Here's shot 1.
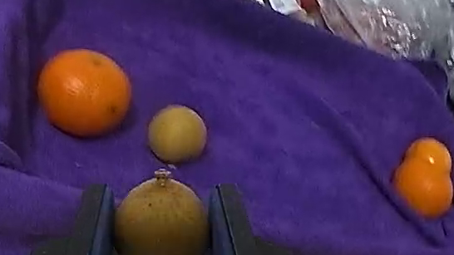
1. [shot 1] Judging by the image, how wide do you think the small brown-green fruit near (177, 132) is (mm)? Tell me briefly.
The small brown-green fruit near (177, 132) is roughly 28 mm across.
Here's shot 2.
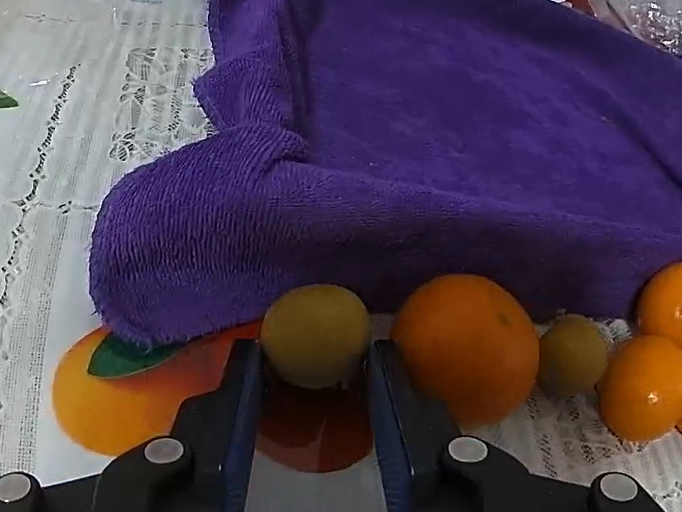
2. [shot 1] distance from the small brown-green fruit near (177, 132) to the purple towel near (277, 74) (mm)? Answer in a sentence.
From the small brown-green fruit near (177, 132) to the purple towel near (277, 74) it is 143 mm.
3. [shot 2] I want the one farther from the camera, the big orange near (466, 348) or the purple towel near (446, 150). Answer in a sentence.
Of the big orange near (466, 348) and the purple towel near (446, 150), the one sitting further away is the purple towel.
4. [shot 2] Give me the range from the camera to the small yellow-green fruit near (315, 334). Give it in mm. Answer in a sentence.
The small yellow-green fruit near (315, 334) is at a depth of 115 mm.
